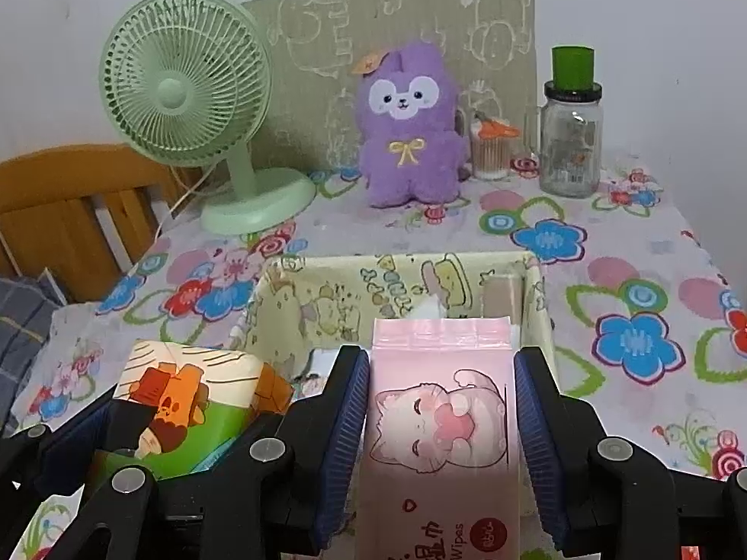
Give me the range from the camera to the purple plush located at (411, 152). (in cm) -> 56 cm
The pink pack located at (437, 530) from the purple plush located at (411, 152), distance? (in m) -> 0.50 m
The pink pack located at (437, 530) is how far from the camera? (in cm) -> 10 cm
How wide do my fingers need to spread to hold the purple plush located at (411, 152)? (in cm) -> 12 cm
